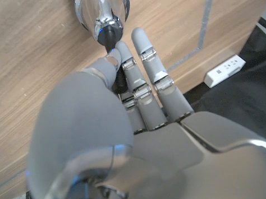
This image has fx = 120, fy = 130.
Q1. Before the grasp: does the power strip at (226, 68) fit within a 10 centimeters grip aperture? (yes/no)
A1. yes

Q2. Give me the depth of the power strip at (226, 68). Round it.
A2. 54 centimeters

